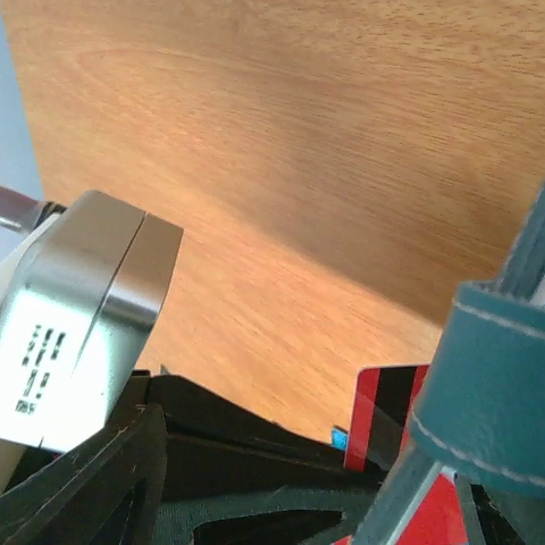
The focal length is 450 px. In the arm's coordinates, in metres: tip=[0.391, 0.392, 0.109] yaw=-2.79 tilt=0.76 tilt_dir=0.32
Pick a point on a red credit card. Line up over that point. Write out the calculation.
Red credit card: at (385, 394)
Where the gripper would land: (493, 286)
Offset right in the image ≈ -0.005 m
Offset up in the image ≈ -0.016 m
Image right, in the arm's axes = (cos(yaw), sin(yaw)) = (cos(-2.79), sin(-2.79)) = (-0.939, -0.344)
Image up, in the arm's axes = (-sin(yaw), cos(yaw)) = (0.344, -0.939)
Move = offset right × image right + offset up × image up = -0.005 × (-0.939, -0.344) + (-0.016) × (0.344, -0.939) = (-0.001, 0.017) m
New position = tip + move = (0.391, 0.392) + (-0.001, 0.017) = (0.390, 0.409) m
Length of the move = √((-0.001)² + 0.017²) = 0.017 m
Lined up before moving (within 0.02 m)? 0.017 < 0.02, so yes
